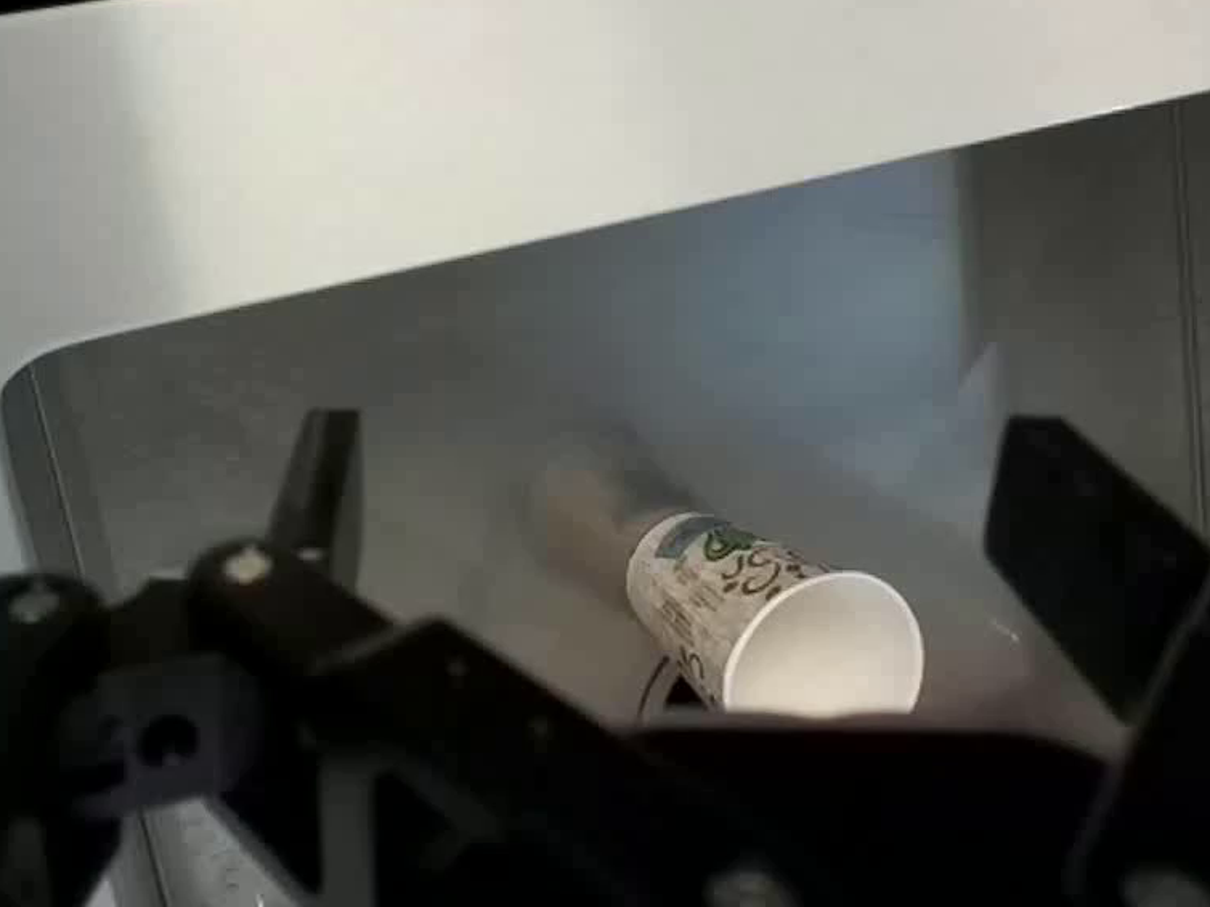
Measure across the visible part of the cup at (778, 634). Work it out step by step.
True span ≈ 13.0 cm
Edge pixels: (626, 577), (919, 688)
Span in the image = √((919 − 626)² + (688 − 577)²) = 313 px
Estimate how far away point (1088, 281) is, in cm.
59.8
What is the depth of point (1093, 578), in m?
0.134
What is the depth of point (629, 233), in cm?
52.3
